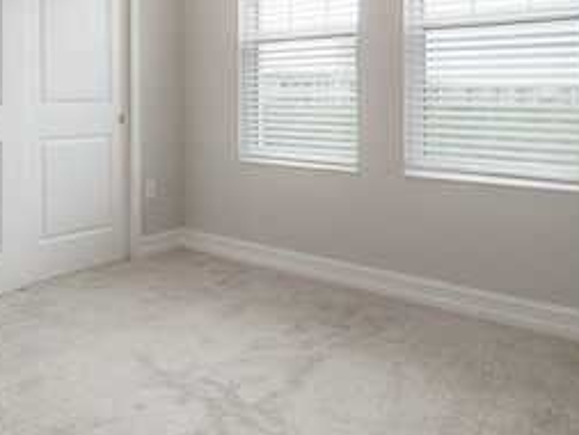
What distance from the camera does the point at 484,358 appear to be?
2.73 meters

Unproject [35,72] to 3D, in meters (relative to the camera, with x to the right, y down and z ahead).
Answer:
(-1.50, -0.86, 3.52)

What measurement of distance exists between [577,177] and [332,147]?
1.39 metres

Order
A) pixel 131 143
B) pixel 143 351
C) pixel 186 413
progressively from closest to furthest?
pixel 186 413, pixel 143 351, pixel 131 143

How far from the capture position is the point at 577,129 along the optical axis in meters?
2.79

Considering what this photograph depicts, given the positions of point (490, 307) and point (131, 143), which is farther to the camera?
point (131, 143)

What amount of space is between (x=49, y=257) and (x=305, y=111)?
5.87 feet

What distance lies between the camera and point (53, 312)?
10.6ft

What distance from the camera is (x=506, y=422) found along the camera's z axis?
222 centimetres

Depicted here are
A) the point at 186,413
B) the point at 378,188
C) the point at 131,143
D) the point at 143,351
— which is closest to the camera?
the point at 186,413

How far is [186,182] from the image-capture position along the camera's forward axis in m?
4.50

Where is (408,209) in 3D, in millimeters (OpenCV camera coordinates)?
(642, -62, 3385)

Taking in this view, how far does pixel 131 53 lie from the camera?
158 inches

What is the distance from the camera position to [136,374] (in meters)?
2.56

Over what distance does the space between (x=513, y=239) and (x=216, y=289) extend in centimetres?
163

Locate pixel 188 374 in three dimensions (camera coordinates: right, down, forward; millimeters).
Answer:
(-400, 598, 2561)

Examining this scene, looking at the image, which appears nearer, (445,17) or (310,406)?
(310,406)

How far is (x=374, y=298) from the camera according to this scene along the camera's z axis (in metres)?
3.47

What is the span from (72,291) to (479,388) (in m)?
2.23

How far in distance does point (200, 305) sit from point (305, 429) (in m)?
1.31

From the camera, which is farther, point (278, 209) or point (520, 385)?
point (278, 209)

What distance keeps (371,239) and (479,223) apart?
646 mm

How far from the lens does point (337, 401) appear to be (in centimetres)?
236
